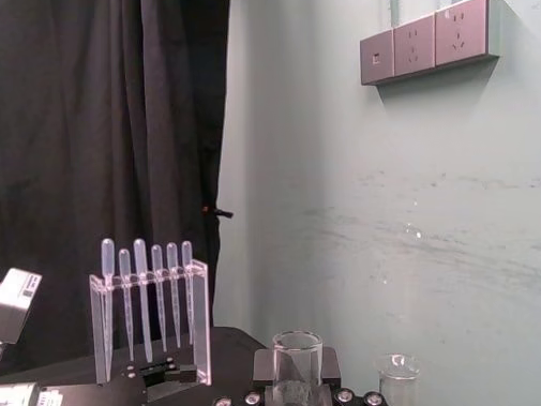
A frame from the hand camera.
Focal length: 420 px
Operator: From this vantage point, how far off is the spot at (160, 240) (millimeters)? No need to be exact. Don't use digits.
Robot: Nine hundred thirty-nine millimetres.
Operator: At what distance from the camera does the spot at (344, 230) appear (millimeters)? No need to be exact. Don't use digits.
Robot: Nine hundred seventy-one millimetres.
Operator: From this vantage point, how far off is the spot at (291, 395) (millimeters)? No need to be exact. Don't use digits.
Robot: One hundred forty-four millimetres.
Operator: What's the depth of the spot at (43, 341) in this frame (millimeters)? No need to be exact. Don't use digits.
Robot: One thousand one hundred sixty-two millimetres.
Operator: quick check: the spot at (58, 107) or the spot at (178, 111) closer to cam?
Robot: The spot at (178, 111).
